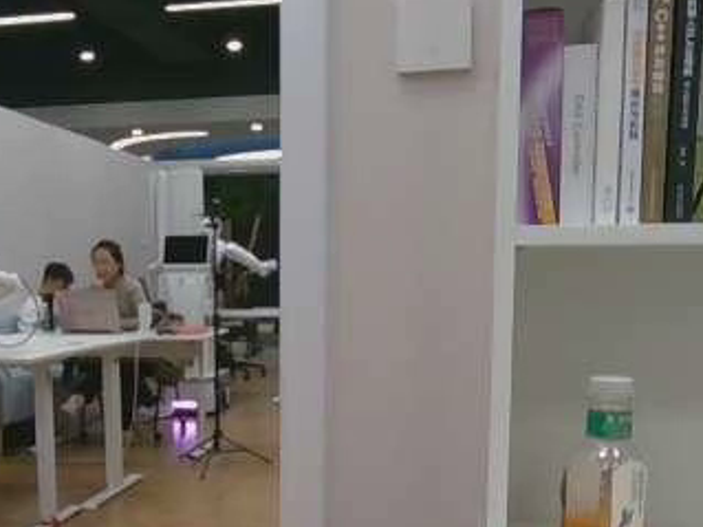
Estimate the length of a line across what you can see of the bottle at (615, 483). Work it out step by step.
Physical span ≈ 7.3 cm
Edges: (565, 481), (646, 485)
Span in pixels = √((646 - 565)² + (485 - 481)²) = 81 px
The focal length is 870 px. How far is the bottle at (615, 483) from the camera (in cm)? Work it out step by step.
Distance = focal length · physical span / span in pixels = 870 · 7.3 / 81 = 78.4 cm
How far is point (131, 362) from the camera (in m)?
5.010
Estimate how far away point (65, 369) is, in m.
5.367
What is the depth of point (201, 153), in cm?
628.8
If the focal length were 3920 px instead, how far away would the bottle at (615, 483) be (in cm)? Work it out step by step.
Distance = focal length · physical span / span in pixels = 3920 · 7.3 / 81 = 353.3 cm
